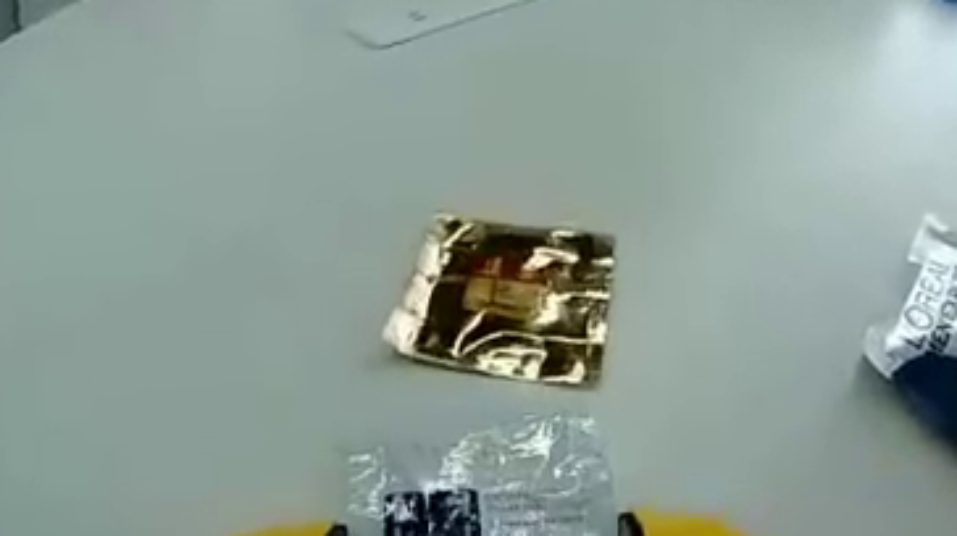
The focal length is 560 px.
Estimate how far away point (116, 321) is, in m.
0.168
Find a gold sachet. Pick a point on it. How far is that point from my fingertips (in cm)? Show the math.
Where the fingertips would meet: at (471, 479), depth ≈ 12.4 cm
Gold sachet: at (508, 303), depth ≈ 17.0 cm
Ahead = object depth − fingertip depth = 17.0 − 12.4 = 4.6 cm
Right of the fingertips ≈ 1.1 cm
Down from the fingertips ≈ -3.9 cm
Distance = √(ahead² + right² + down²) = √(4.6² + 1.1² + (-3.9)²) = 6.1 cm
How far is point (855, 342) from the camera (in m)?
0.153
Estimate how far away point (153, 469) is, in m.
0.131
